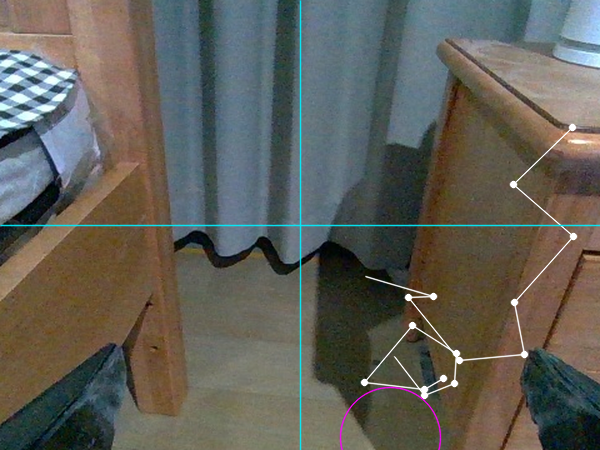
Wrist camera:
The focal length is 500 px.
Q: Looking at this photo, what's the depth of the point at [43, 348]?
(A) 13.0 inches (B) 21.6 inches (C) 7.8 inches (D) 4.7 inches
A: (A) 13.0 inches
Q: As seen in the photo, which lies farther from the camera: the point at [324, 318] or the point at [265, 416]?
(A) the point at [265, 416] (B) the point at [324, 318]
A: (B) the point at [324, 318]
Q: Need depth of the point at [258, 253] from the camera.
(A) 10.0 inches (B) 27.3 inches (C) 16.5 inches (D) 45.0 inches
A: (D) 45.0 inches
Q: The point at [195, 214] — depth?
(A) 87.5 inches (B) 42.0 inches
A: (B) 42.0 inches
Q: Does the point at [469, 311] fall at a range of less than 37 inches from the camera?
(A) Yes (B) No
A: (A) Yes
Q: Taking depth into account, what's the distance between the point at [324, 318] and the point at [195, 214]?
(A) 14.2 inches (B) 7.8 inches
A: (A) 14.2 inches
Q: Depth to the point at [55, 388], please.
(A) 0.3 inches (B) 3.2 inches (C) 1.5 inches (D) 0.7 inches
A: (B) 3.2 inches
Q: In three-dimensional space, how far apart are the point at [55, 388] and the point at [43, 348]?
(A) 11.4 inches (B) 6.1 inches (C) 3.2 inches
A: (A) 11.4 inches
